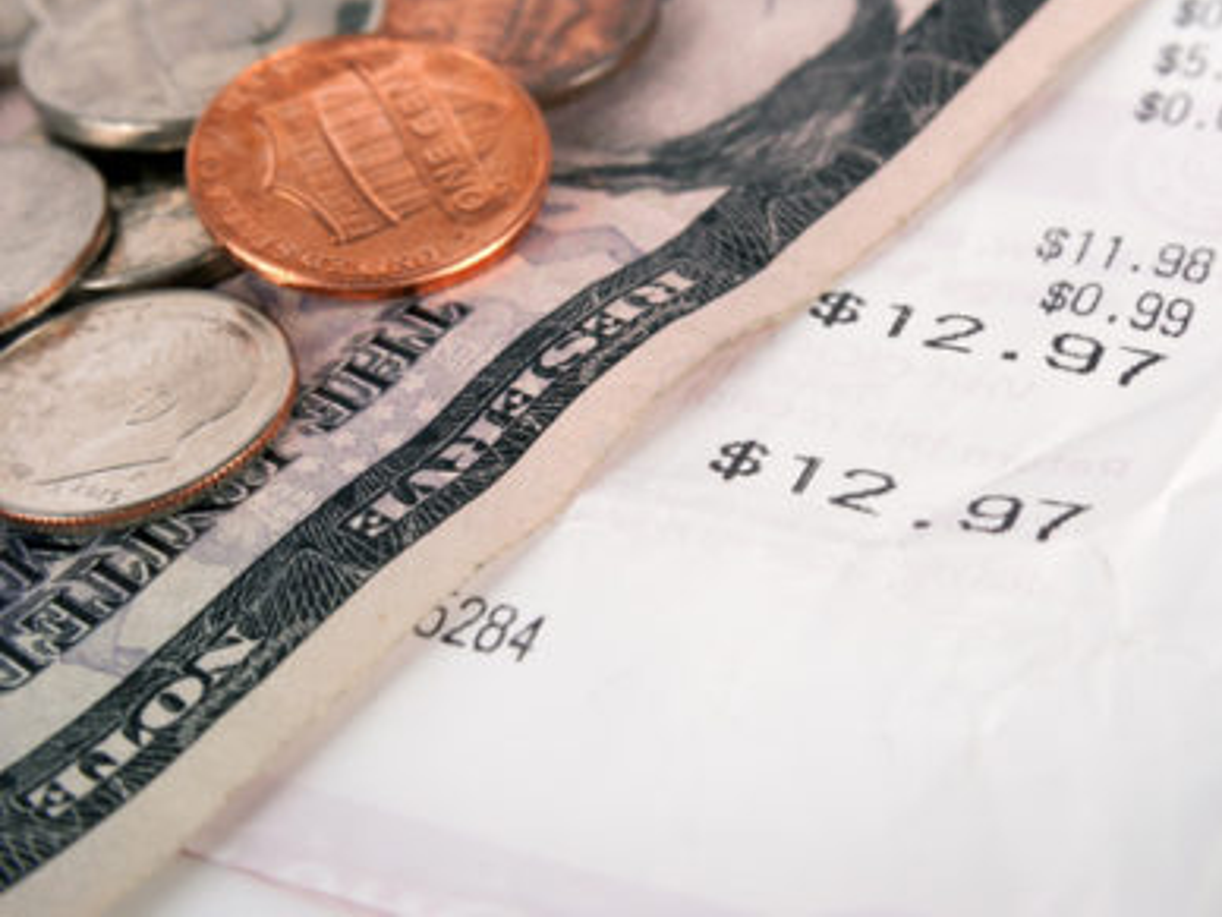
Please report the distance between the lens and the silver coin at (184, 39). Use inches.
approx. 5.9in
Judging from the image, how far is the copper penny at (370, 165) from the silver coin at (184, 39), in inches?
approx. 0.7in
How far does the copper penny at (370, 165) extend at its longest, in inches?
approx. 0.8in
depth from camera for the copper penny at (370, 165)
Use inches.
approx. 5.5in
